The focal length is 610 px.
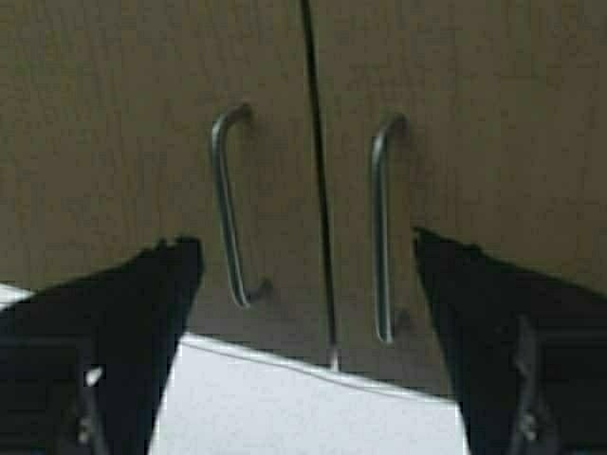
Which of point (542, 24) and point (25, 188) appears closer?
point (542, 24)

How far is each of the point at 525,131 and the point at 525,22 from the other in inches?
1.81

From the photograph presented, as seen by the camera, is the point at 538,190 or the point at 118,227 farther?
the point at 118,227

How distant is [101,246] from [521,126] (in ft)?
0.881

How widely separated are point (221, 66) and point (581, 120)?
173 millimetres

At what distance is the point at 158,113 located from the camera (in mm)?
336

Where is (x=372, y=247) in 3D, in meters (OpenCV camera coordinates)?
(0.022, 0.019, 0.323)

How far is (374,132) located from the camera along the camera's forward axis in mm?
293

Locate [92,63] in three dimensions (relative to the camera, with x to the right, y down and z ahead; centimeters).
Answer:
(-13.1, -8.2, 33.6)

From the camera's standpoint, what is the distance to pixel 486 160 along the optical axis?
276 mm

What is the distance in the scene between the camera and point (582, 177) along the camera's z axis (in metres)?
0.262

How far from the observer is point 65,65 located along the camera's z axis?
342mm

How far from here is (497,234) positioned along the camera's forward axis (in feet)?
0.947

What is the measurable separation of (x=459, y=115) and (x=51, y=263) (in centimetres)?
29.0

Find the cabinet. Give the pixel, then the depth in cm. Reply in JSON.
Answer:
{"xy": [115, 114], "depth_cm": 34.6}

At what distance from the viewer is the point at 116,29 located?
32.2 centimetres

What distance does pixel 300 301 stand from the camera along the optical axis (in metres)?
0.358

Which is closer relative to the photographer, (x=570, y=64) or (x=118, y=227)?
(x=570, y=64)
